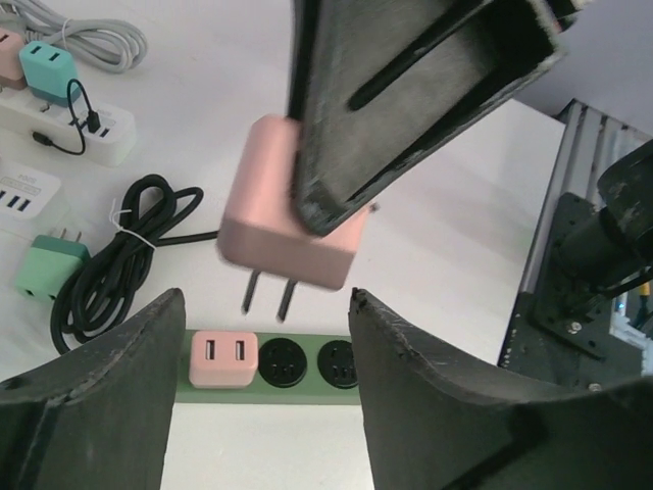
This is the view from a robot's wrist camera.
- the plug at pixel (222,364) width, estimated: 40 mm
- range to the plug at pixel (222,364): 260 mm
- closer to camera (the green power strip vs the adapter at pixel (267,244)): the adapter
